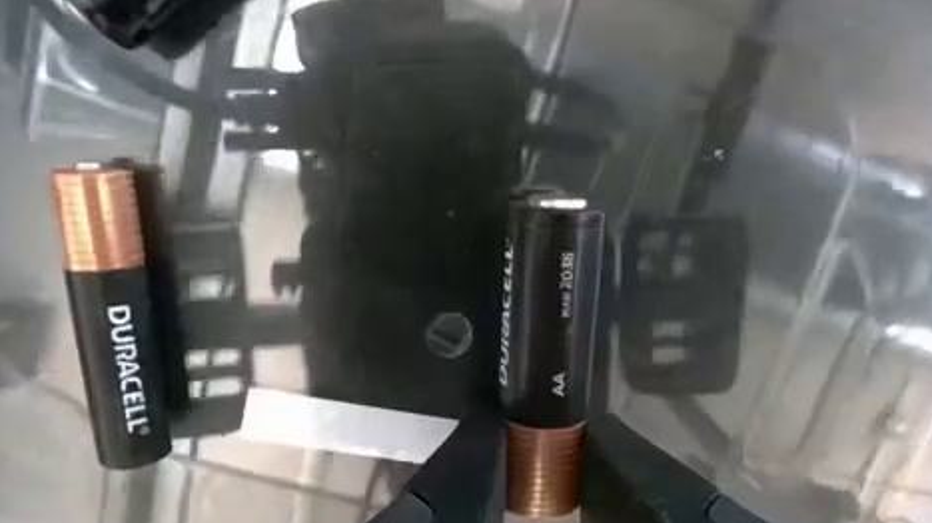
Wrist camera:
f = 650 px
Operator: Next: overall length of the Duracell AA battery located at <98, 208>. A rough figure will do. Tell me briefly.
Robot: Best guess, 41 millimetres.
